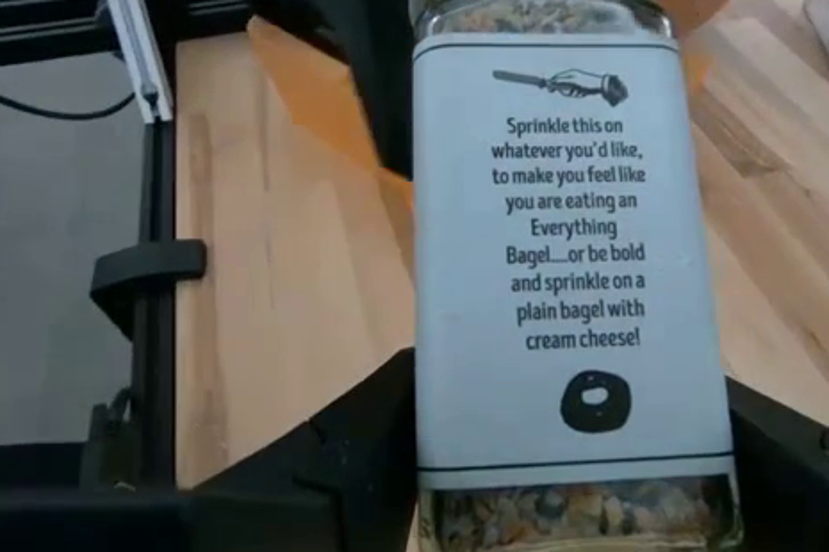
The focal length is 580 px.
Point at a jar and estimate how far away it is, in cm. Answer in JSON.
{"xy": [582, 515], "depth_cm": 7.2}
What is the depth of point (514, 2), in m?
0.089
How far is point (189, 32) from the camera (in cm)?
49.4
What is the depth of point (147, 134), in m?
0.419
